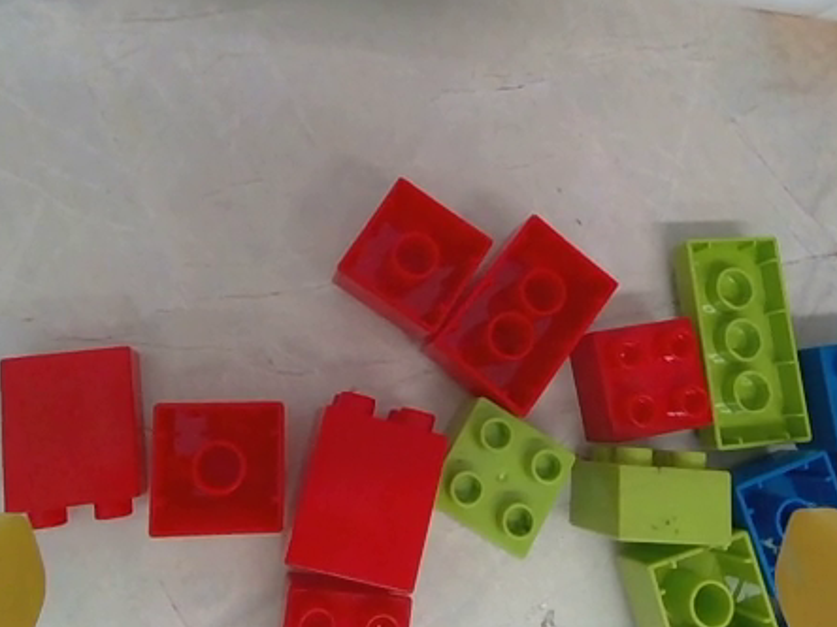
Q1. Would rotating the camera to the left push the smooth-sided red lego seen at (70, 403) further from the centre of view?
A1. no

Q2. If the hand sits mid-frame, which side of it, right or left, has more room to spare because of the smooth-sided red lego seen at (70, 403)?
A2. right

